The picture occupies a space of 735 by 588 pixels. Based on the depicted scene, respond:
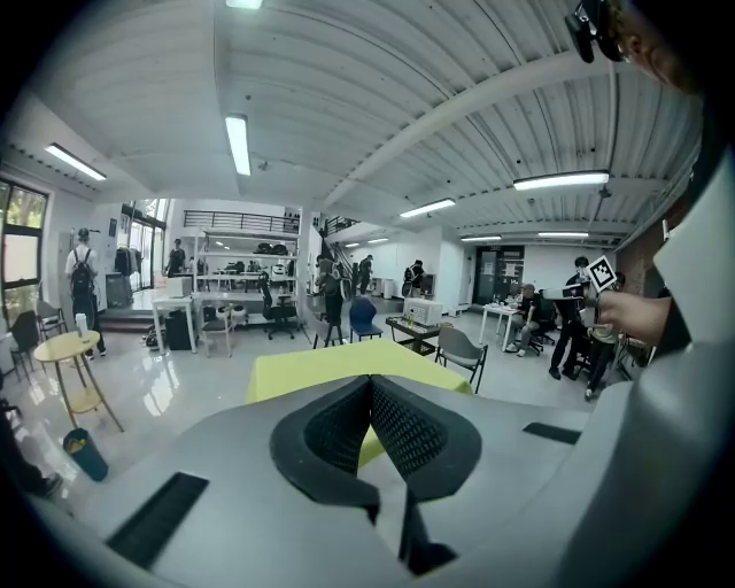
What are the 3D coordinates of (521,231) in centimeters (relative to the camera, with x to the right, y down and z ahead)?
(494.3, -200.6, 444.4)

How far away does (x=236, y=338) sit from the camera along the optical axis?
2.969 metres

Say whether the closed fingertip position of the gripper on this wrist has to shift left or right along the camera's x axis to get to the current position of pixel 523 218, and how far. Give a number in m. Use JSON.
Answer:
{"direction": "right", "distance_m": 4.621}

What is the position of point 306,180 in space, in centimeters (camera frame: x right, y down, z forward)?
(-141.9, -252.7, 341.8)

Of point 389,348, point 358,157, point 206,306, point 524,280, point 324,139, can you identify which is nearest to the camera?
point 389,348

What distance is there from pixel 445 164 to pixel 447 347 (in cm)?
298.5

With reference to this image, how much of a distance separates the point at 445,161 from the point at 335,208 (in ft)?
10.765

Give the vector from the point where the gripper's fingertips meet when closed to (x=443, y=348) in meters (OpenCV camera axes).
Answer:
(0.856, 0.591, 1.785)

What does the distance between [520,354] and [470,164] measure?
391.4 centimetres

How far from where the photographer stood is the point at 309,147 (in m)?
2.245

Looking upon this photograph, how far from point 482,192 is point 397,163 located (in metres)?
2.116

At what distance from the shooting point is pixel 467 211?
4.461 meters

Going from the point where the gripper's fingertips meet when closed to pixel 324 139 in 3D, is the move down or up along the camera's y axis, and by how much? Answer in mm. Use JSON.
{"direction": "up", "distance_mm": 2357}

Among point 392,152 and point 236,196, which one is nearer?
point 392,152

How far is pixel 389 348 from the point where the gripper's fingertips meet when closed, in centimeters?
112.7

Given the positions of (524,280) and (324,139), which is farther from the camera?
(524,280)

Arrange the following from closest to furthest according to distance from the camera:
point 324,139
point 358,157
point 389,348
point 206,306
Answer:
1. point 389,348
2. point 324,139
3. point 358,157
4. point 206,306

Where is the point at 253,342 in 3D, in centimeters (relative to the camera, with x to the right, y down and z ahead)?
(-220.3, 94.5, 291.1)

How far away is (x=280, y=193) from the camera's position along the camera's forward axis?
390.5 cm

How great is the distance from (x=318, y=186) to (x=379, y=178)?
1500mm

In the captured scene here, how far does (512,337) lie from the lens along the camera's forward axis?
11.993 feet

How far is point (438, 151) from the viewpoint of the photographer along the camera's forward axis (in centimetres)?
219.5

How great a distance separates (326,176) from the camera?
3.256 meters

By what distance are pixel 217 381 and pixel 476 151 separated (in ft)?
16.049

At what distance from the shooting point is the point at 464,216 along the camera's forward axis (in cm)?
489.4

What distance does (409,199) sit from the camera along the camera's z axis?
4.206 meters

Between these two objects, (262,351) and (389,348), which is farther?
(262,351)
